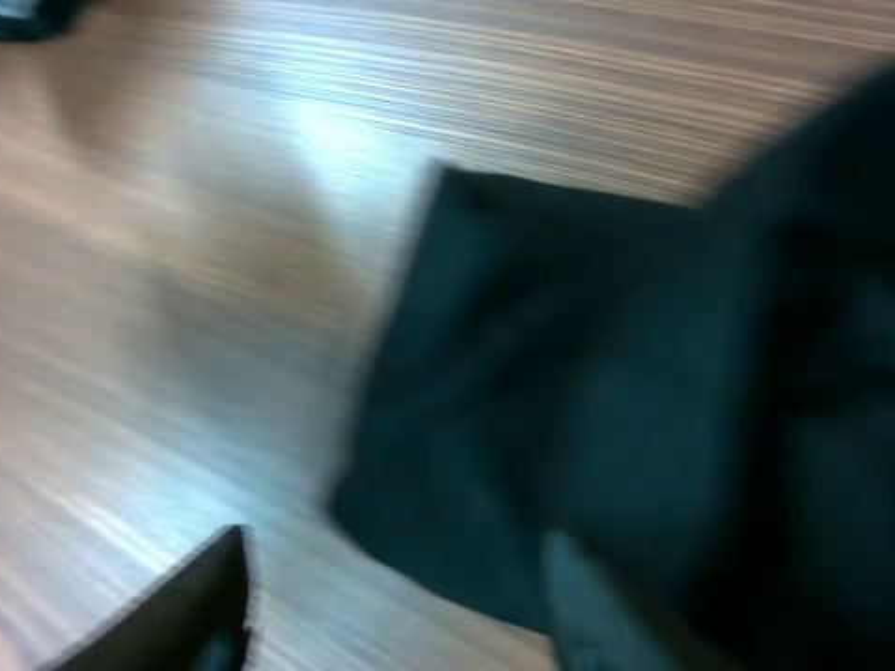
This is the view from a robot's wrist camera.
- Please say if the black garment at (812, 399) is on the left or right of the tool.
- right
- How far must you still advance to be level with the black garment at (812, 399)? Measure in millimetres.
- 87 millimeters
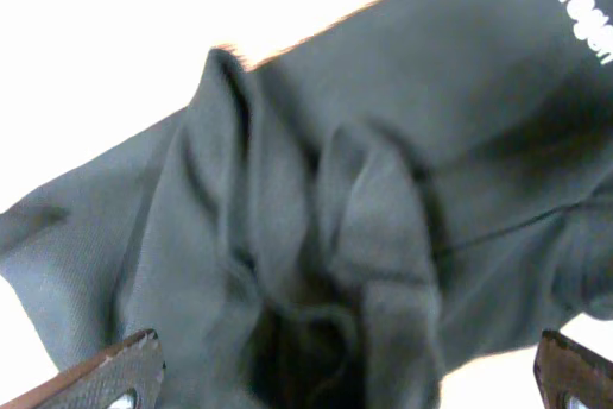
- Please say if the black garment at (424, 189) is on the left or right of the tool.
- right
- How far must you still advance to be level with the black garment? Measure in millimetres.
- 95 millimeters
